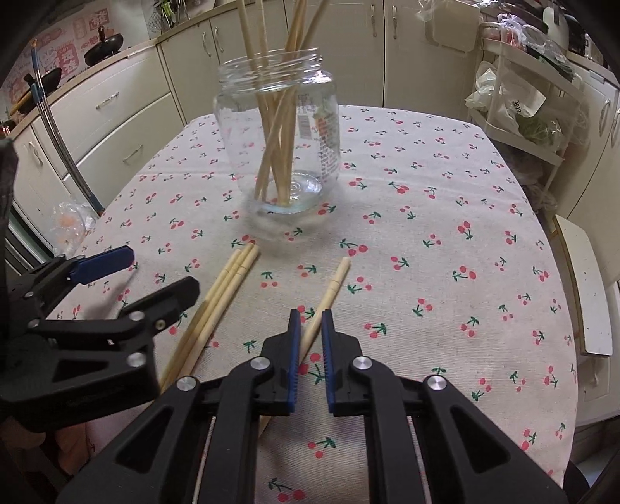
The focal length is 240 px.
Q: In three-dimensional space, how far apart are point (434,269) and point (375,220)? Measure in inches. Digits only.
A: 2.2
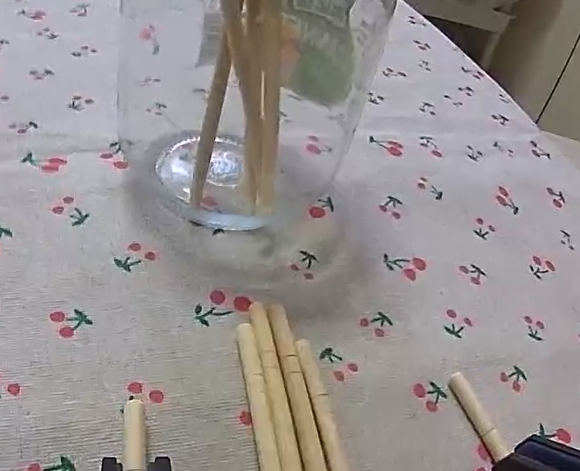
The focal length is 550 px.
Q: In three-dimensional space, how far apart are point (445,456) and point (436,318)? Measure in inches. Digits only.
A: 2.1
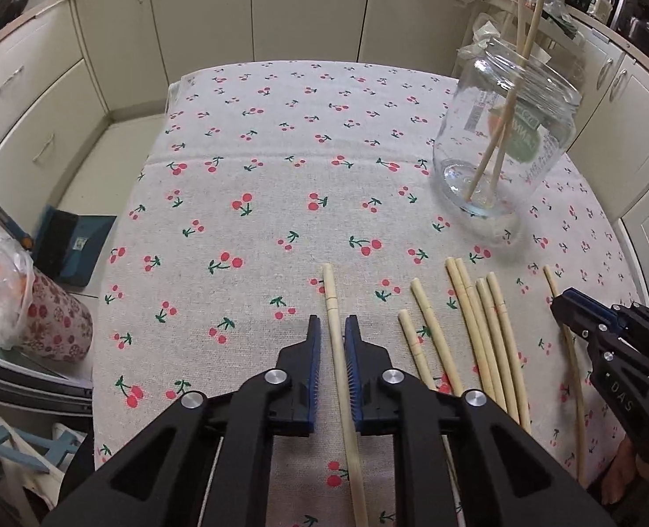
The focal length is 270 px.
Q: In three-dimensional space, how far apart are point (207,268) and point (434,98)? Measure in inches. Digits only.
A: 11.8
